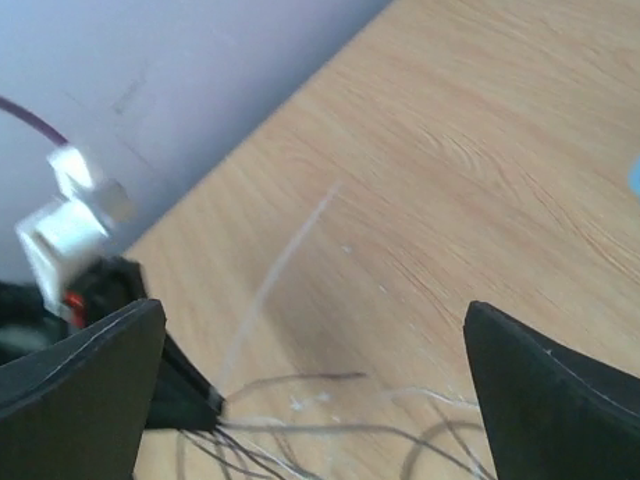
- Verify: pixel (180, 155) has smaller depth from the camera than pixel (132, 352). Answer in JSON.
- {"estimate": false}
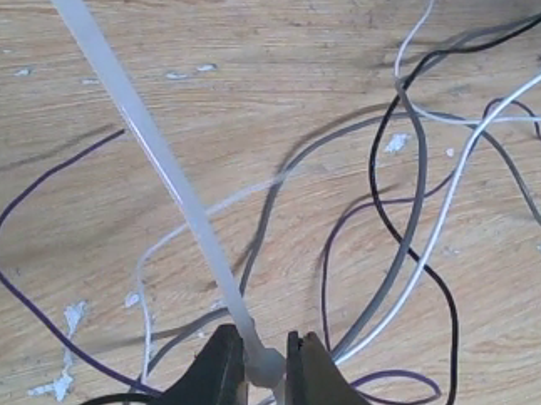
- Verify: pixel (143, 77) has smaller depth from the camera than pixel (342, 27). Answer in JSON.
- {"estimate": true}
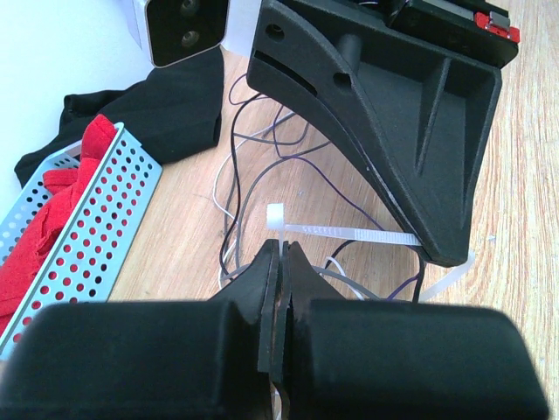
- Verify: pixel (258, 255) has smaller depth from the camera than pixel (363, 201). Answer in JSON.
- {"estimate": true}
